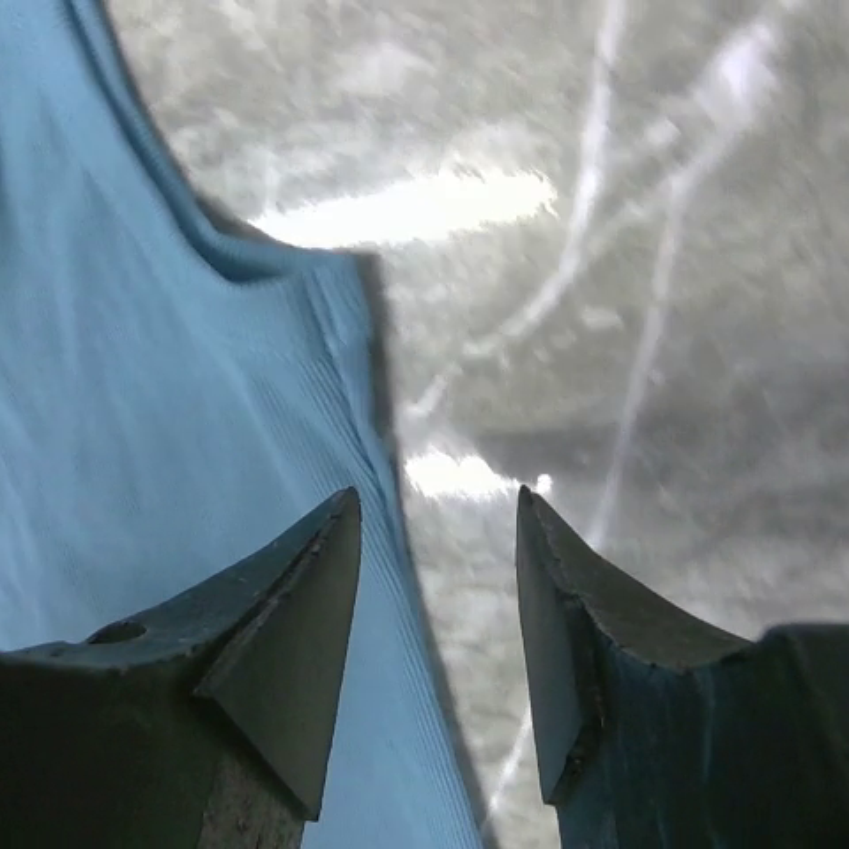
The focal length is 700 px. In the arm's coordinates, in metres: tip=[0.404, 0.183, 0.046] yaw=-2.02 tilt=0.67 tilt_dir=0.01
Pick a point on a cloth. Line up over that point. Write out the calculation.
Cloth: at (124, 390)
Spot straight below the gripper: (480, 461)
Gap right in the picture ≈ -0.110 m
Gap up in the picture ≈ 0.010 m
Picture right, in the arm's axes = (cos(yaw), sin(yaw)) = (cos(-2.02), sin(-2.02)) = (-0.434, -0.901)
Picture up, in the arm's axes = (-sin(yaw), cos(yaw)) = (0.901, -0.434)
Move = gap right * picture right + gap up * picture up = -0.110 * (-0.434, -0.901) + 0.010 * (0.901, -0.434) = (0.057, 0.095) m
New position = tip + move = (0.404, 0.183) + (0.057, 0.095) = (0.461, 0.278) m
Distance to move = sqrt(0.057^2 + 0.095^2) = 0.111 m
Lined up before the move (within 0.02 m)? 0.111 >= 0.02, so no
